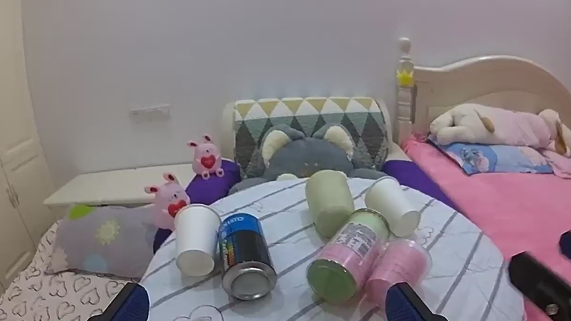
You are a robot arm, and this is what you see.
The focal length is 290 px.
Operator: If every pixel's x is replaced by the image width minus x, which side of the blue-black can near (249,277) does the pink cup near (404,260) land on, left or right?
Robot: left
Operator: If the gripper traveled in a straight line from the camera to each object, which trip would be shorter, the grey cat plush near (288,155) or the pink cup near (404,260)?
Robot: the pink cup
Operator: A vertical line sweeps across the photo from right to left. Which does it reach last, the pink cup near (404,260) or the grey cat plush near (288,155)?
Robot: the grey cat plush
